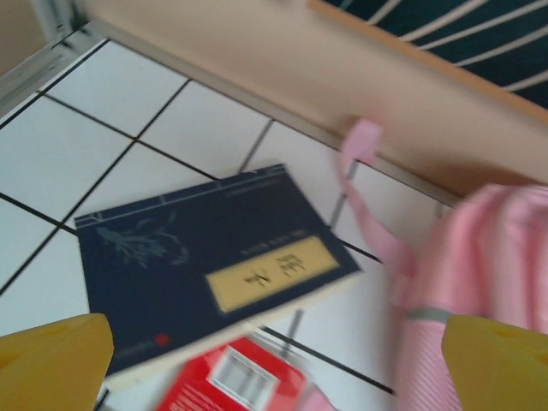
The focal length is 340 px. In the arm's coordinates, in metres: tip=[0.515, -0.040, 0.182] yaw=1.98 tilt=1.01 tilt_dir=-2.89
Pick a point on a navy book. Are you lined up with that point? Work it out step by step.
Navy book: pixel (206, 266)
Spot straight below the gripper: (216, 373)
Gap right in the image ~ -0.015 m
Gap up in the image ~ 0.072 m
Image right, in the arm's axes = (cos(yaw), sin(yaw)) = (cos(1.98), sin(1.98)) = (-0.398, 0.917)
Image up, in the arm's axes = (-sin(yaw), cos(yaw)) = (-0.917, -0.398)
Move = gap right * image right + gap up * image up = -0.015 * (-0.398, 0.917) + 0.072 * (-0.917, -0.398) = (-0.060, -0.042) m
Target = tip + move = (0.515, -0.040) + (-0.060, -0.042) = (0.455, -0.082) m
Distance to move = sqrt((-0.060)**2 + (-0.042)**2) = 0.073 m
Lined up (within 0.02 m)? 0.073 >= 0.02, so no
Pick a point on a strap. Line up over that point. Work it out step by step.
Strap: pixel (361, 141)
Spot straight below the gripper: (216, 373)
Gap right in the image ~ 0.130 m
Gap up in the image ~ 0.221 m
Image right, in the arm's axes = (cos(yaw), sin(yaw)) = (cos(1.98), sin(1.98)) = (-0.398, 0.917)
Image up, in the arm's axes = (-sin(yaw), cos(yaw)) = (-0.917, -0.398)
Move = gap right * image right + gap up * image up = 0.130 * (-0.398, 0.917) + 0.221 * (-0.917, -0.398) = (-0.254, 0.031) m
Target = tip + move = (0.515, -0.040) + (-0.254, 0.031) = (0.261, -0.009) m
Distance to move = sqrt((-0.254)**2 + 0.031**2) = 0.256 m
Lined up to begin with (within 0.02 m)? 0.256 >= 0.02, so no
